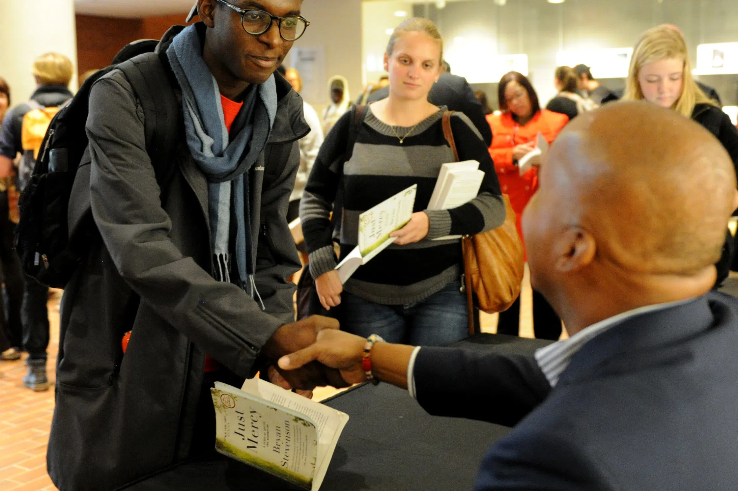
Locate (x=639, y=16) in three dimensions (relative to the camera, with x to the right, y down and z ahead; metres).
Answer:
(3.96, -3.35, 12.29)

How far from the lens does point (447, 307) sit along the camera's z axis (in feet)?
9.57

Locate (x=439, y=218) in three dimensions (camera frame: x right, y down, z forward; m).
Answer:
(0.23, -0.09, 2.81)

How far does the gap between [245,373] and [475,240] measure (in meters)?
1.50

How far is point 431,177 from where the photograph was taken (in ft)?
9.64

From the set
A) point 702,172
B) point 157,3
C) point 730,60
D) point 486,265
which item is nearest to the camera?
point 702,172

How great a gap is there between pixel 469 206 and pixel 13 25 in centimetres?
527

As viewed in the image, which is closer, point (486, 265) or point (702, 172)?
point (702, 172)

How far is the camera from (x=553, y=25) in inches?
518

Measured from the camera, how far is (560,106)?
6365 millimetres

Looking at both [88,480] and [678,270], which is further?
[88,480]

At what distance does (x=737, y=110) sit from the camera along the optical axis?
11740 millimetres

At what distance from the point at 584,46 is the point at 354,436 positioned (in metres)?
12.2

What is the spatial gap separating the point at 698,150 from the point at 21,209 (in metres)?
1.38

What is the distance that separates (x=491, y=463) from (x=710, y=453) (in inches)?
9.0

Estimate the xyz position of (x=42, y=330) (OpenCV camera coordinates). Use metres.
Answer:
(-1.96, 0.51, 5.28)

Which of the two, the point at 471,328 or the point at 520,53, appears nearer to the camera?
the point at 471,328

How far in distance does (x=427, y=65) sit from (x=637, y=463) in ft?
7.54

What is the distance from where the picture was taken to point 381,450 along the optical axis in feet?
5.59

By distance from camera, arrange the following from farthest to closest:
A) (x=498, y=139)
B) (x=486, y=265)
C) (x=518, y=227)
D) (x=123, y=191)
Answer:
(x=498, y=139) → (x=518, y=227) → (x=486, y=265) → (x=123, y=191)

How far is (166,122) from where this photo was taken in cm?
171

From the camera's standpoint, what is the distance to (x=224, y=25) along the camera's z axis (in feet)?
5.72

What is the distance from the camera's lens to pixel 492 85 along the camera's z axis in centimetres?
1397
